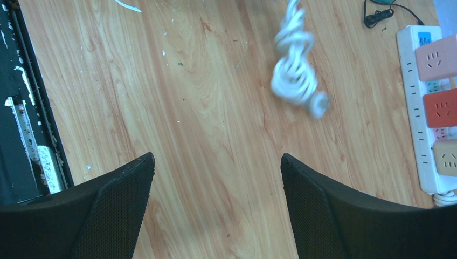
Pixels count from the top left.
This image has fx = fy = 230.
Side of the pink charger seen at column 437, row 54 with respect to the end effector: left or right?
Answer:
right
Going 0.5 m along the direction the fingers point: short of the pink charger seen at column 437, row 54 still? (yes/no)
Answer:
no
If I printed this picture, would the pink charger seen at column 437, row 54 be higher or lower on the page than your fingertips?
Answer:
higher
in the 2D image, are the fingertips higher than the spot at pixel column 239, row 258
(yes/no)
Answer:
yes
